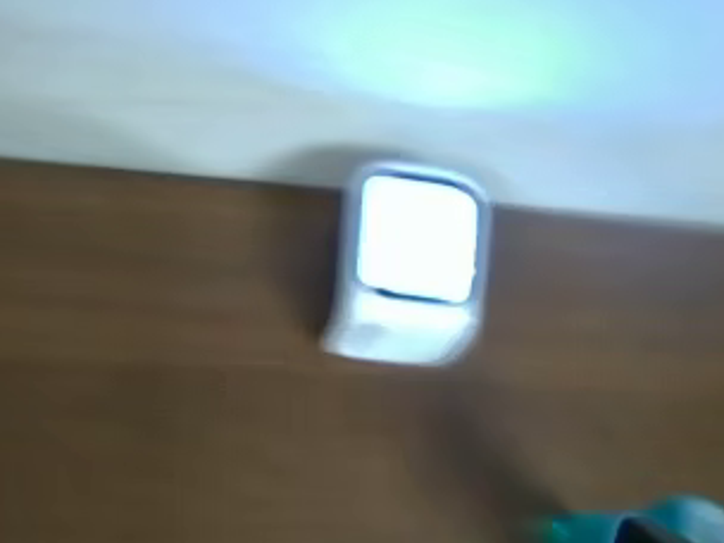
Find the depth of point x=63, y=291. Use a full sentence.
The range from the camera to point x=63, y=291 is 52.2cm.
Not the pixel distance, the real one: how far is point x=251, y=465 from point x=63, y=291? Tell me briefly.
Straight-line distance, point x=251, y=465 to point x=63, y=291: 17.9cm.
Depth check: which is nearer the camera, point x=570, y=434 or point x=208, y=532? Use a full sentence.
The nearer to the camera, of point x=570, y=434 and point x=208, y=532, is point x=208, y=532.
